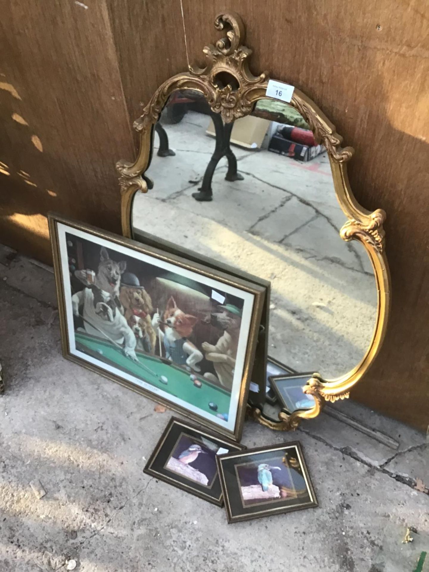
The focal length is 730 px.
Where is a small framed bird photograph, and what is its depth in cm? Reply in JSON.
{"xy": [265, 482], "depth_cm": 149.8}
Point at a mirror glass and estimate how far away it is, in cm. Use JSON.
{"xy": [265, 222], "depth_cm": 139.8}
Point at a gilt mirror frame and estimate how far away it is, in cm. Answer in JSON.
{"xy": [322, 133], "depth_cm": 122.8}
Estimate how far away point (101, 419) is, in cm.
162.7
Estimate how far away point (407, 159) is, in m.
1.220
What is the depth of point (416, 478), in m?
1.515
